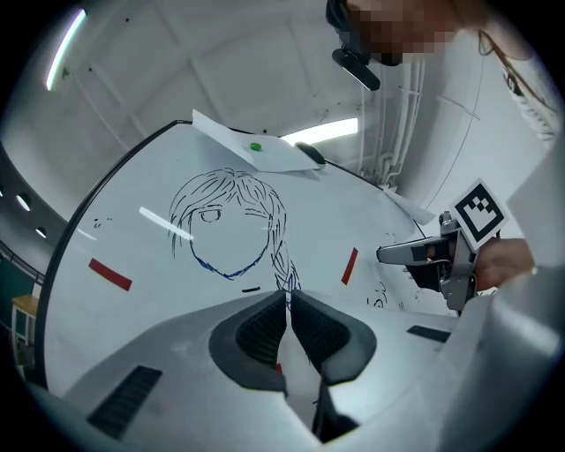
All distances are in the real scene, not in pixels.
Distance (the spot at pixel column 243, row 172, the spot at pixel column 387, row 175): 278.3 cm
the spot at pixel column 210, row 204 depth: 15.9 cm
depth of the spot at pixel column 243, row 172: 22.7 cm
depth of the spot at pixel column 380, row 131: 166.1 cm
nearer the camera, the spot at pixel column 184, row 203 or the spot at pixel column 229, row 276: the spot at pixel column 229, row 276
